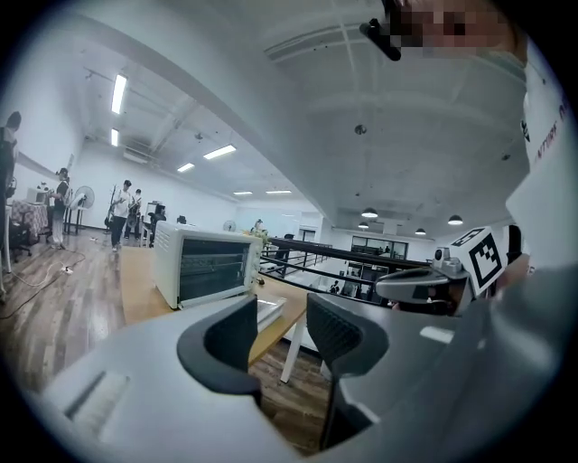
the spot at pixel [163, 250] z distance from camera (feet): 1.2
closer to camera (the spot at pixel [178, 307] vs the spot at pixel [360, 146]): spot at pixel [178, 307]
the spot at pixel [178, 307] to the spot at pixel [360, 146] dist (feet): 12.5
